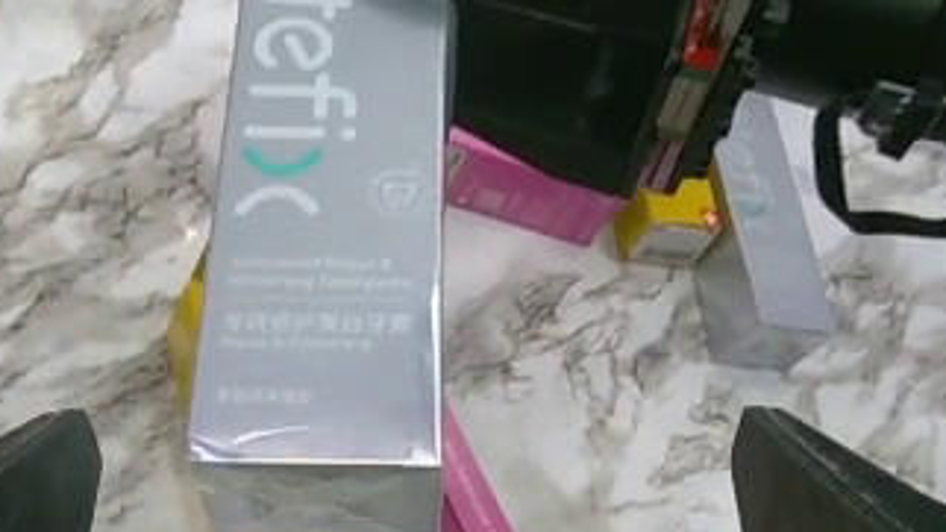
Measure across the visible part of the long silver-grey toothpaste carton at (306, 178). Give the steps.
Physical size: about 4.2 cm
Edges: (219, 176), (442, 182)
Size in pixels = sqrt((442 - 219)^2 + (182 - 176)^2) = 223 px
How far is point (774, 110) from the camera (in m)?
0.580
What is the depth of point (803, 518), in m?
0.120
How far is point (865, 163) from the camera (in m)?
0.648
